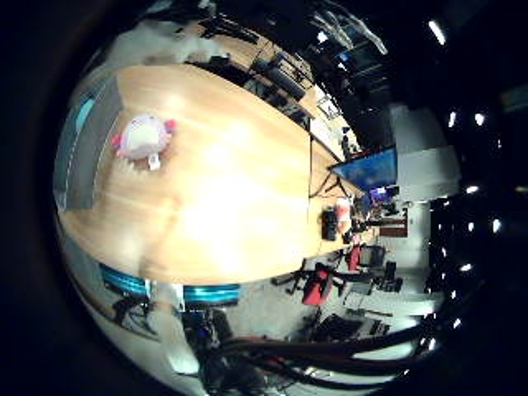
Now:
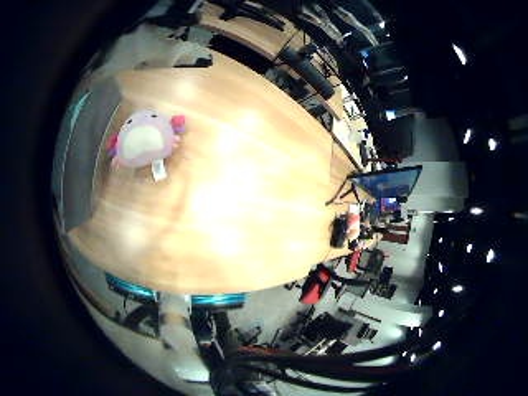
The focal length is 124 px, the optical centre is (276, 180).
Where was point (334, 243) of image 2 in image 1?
[325, 235]
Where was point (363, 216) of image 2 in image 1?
[355, 210]
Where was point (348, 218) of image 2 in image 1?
[337, 210]
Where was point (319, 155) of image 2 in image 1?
[298, 151]
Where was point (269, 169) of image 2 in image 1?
[250, 163]
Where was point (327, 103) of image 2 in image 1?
[300, 103]
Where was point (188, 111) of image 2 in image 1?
[178, 116]
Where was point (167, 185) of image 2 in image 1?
[162, 178]
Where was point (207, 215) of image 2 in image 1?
[196, 203]
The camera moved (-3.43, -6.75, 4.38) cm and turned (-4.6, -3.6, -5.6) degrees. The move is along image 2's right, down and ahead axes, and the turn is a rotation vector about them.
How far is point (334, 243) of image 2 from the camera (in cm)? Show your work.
Same point in image 1: (325, 235)
Lens distortion: too large to triangulate
Depth ≈ 67.2 cm
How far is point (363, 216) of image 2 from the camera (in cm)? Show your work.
Same point in image 1: (355, 210)
Lens distortion: too large to triangulate
Depth ≈ 106.8 cm
